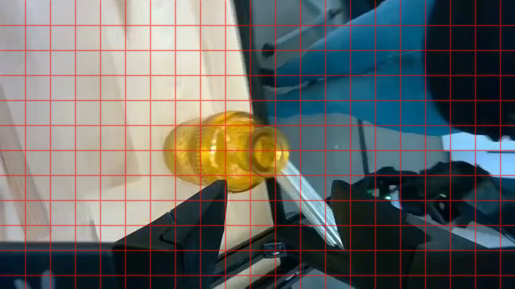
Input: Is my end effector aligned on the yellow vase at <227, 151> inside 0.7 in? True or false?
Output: false
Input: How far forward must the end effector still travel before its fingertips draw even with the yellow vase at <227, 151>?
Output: 2.9 in
